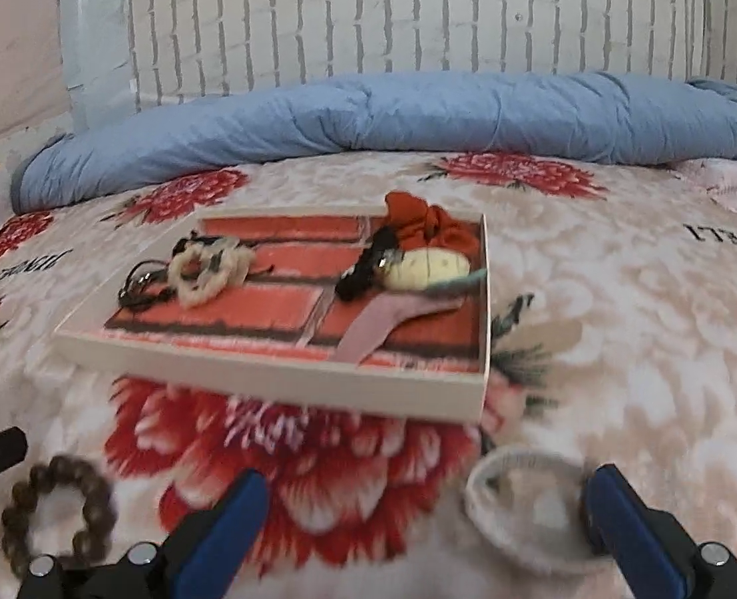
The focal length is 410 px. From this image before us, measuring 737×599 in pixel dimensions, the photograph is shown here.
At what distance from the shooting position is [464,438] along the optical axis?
0.207m

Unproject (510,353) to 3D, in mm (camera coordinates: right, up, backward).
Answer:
(94, -35, -258)

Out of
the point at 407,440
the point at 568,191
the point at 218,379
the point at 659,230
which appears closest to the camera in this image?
the point at 407,440

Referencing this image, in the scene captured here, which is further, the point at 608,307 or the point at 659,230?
the point at 659,230

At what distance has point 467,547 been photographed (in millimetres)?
151

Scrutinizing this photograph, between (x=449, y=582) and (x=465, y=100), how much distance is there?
0.779 meters

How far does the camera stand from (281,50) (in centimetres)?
102.4

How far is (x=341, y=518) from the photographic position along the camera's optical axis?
0.559 ft

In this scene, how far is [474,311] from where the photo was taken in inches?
11.59

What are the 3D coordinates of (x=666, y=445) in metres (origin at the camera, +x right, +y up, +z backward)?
(0.163, -0.077, -0.171)

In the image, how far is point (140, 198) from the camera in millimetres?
716

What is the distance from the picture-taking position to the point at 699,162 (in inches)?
23.92

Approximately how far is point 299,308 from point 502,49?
1069mm

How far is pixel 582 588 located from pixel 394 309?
19.7cm

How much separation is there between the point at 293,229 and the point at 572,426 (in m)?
0.340

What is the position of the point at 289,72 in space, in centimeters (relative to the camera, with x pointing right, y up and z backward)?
(-24.8, 66.6, -106.1)

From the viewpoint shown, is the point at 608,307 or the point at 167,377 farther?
the point at 608,307

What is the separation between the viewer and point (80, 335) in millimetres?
254

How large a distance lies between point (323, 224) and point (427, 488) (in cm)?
30.9

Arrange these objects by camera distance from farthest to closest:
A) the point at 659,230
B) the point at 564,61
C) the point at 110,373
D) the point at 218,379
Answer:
the point at 564,61, the point at 659,230, the point at 110,373, the point at 218,379

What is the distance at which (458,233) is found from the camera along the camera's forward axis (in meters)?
0.337

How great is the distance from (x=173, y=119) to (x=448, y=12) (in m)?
0.767

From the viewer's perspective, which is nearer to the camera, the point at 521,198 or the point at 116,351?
the point at 116,351
